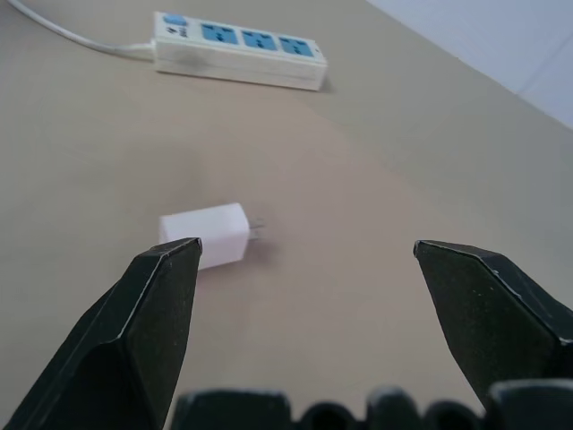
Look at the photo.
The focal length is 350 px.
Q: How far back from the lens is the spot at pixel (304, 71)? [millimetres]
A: 374
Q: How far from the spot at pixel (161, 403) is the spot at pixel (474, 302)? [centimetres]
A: 6.8
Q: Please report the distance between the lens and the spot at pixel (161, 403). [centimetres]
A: 6.8
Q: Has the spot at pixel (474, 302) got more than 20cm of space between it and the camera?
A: no
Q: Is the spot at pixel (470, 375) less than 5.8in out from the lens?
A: yes
